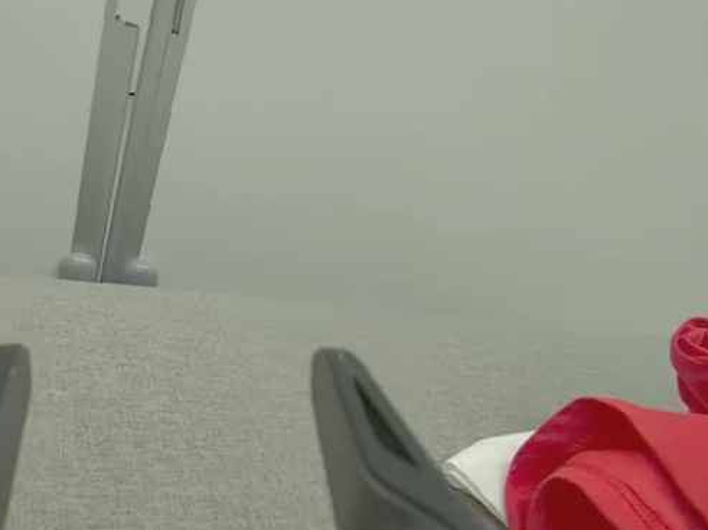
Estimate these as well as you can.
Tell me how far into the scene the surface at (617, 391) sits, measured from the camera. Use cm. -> 48.3
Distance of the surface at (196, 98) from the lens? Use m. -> 0.664
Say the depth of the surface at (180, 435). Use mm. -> 287
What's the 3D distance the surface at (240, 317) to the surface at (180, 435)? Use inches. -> 5.3
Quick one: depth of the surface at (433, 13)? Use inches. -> 28.3
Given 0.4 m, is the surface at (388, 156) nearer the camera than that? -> no
